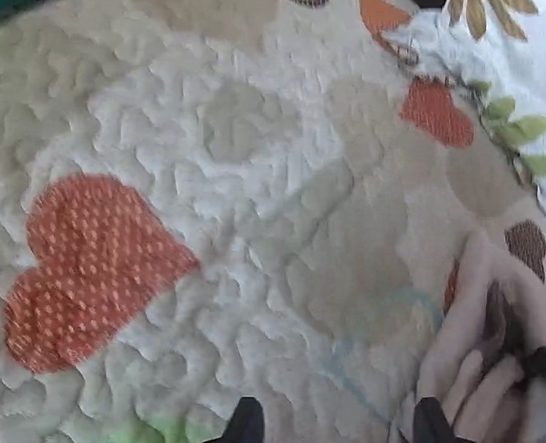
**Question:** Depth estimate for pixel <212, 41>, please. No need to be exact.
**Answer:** about 24 cm

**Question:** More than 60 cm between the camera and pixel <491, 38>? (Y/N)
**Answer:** N

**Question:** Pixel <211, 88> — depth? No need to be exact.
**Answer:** about 23 cm

